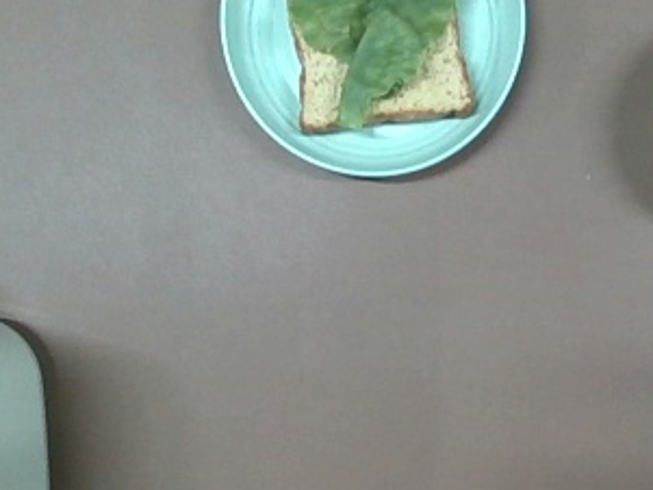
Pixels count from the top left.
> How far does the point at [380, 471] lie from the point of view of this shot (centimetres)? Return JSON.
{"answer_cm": 58.7}
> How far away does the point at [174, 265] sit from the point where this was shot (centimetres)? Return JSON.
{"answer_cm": 61.2}
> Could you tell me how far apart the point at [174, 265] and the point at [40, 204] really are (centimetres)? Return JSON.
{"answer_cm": 10.2}
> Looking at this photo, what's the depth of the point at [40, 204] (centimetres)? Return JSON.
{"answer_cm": 62.6}
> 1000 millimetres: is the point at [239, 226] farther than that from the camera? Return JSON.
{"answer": false}
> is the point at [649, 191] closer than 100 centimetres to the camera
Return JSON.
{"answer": true}
